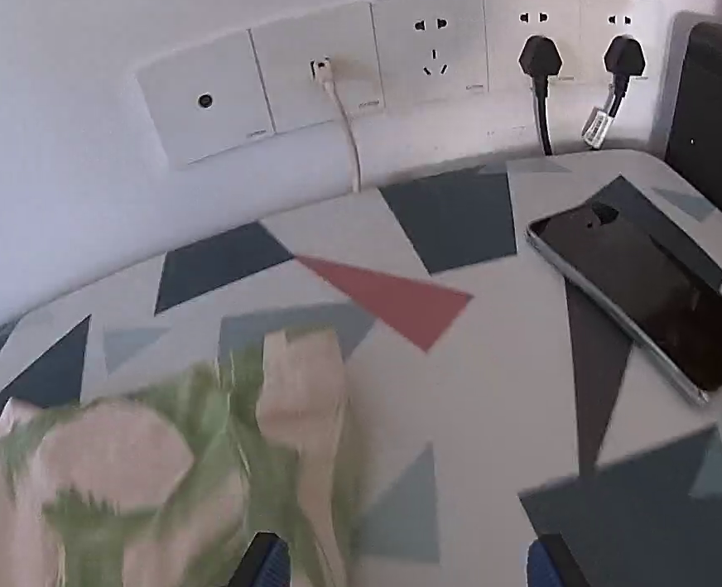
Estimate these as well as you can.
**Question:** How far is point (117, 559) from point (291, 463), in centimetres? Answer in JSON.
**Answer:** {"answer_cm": 9.6}

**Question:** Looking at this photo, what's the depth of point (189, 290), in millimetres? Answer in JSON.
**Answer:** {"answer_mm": 355}

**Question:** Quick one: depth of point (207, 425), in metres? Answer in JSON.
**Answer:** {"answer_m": 0.247}

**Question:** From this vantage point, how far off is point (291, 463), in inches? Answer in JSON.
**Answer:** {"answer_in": 8.2}

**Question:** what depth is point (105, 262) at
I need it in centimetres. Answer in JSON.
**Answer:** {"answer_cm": 40.0}

